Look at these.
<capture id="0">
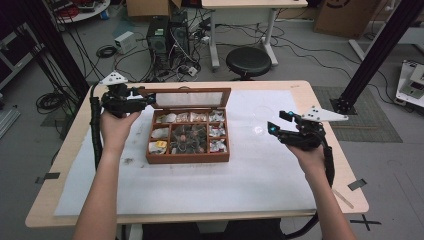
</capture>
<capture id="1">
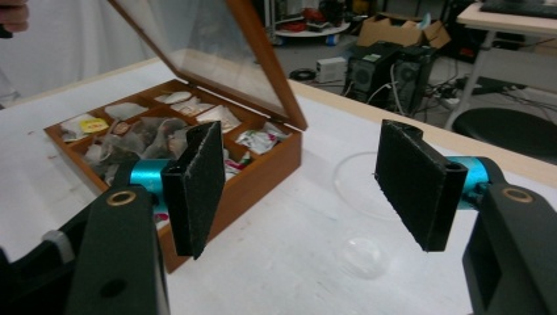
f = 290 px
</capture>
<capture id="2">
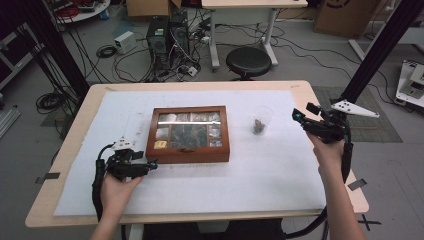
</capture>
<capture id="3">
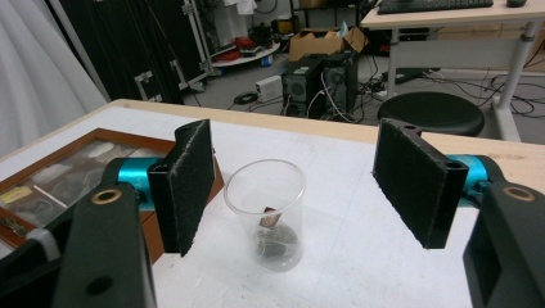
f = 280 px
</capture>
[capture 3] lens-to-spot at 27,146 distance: 61 cm.
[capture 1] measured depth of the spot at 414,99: 168 cm.
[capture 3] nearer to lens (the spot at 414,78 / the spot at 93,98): The spot at 93,98.
